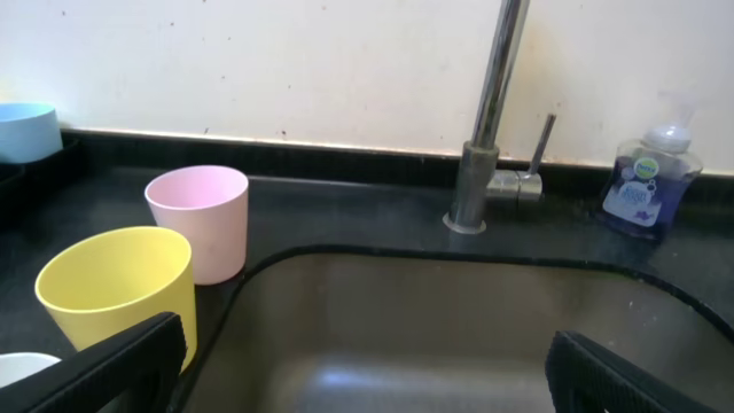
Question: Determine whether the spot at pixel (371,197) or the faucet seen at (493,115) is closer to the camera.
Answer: Going with the faucet seen at (493,115).

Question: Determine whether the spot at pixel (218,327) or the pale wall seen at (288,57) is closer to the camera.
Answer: Going with the spot at pixel (218,327).

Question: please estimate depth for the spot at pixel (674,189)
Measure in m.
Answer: Depth: 0.414 m.

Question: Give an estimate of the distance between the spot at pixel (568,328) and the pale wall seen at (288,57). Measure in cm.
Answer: Around 44.0 cm, point to point.

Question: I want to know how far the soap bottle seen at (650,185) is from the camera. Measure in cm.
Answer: Roughly 42.0 cm.

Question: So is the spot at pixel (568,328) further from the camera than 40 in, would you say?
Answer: no

